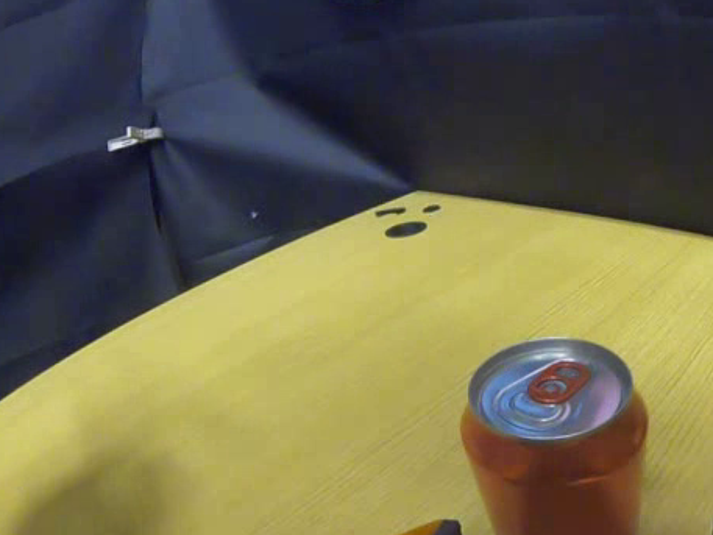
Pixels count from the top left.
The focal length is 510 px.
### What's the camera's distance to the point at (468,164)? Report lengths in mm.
658

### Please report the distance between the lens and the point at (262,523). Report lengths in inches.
9.9

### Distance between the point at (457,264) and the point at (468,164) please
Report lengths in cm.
21.4

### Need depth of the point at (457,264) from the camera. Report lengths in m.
0.516

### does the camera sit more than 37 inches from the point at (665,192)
no

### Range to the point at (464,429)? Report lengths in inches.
5.6

